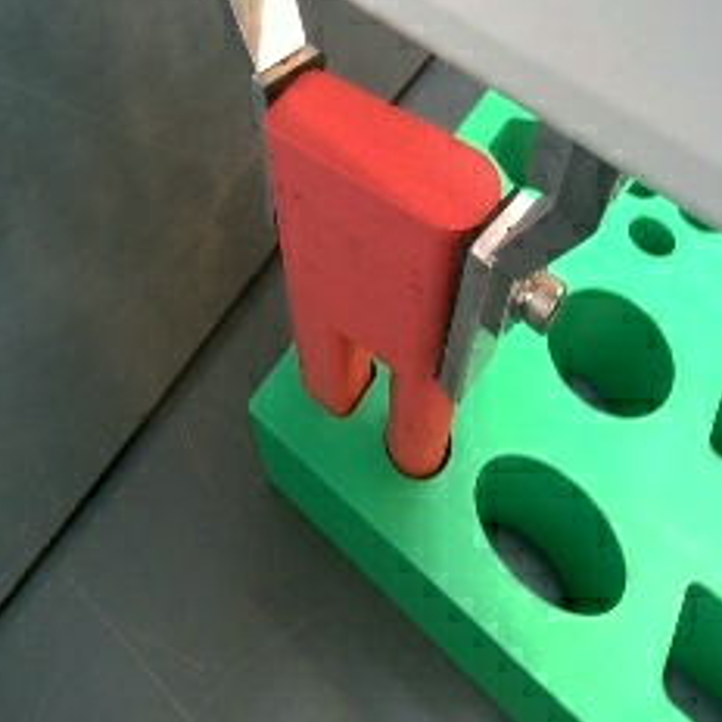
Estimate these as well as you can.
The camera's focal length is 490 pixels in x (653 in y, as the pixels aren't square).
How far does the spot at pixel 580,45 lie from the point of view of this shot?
roughly 6.4 cm
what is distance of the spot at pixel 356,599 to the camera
roughly 21.5 cm
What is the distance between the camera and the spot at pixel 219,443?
roughly 24.9 cm
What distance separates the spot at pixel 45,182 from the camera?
roughly 21.9 cm
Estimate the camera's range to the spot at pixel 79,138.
roughly 22.9 cm
